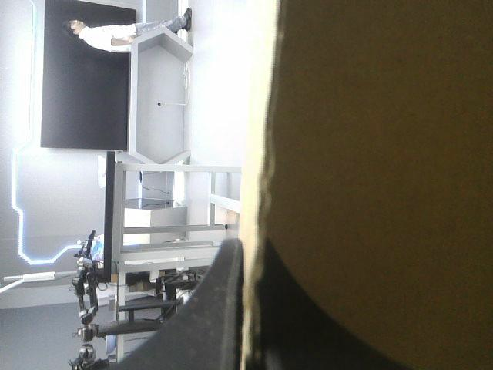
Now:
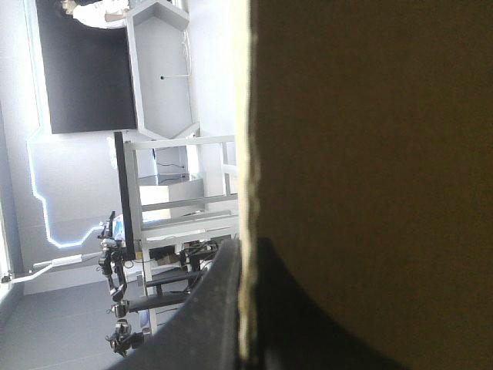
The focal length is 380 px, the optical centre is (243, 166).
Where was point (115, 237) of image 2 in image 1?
[92, 257]
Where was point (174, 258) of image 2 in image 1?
[148, 286]
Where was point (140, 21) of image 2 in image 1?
[145, 49]
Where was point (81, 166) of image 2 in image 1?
[65, 182]
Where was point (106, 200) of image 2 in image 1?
[87, 218]
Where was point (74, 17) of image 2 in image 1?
[80, 37]
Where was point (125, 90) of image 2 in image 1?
[120, 112]
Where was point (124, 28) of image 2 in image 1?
[128, 54]
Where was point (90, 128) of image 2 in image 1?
[80, 145]
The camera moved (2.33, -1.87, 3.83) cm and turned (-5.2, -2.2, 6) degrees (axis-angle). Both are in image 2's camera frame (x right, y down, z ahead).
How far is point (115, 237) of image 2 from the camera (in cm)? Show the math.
Match in image 1: (92, 257)
Lens distortion: small
Without the rotation = (92, 257) rotated by (5.2, 2.2, -6) degrees = (119, 234)
Parallax in x = 119 - 115 = 4 px, too small to triangulate
Depth ~ 265.8 cm
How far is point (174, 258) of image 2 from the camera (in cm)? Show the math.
Match in image 1: (148, 286)
Lens distortion: small
Without the rotation = (148, 286) rotated by (5.2, 2.2, -6) degrees = (176, 256)
Parallax in x = 176 - 174 = 2 px, too small to triangulate
Depth ~ 339.0 cm
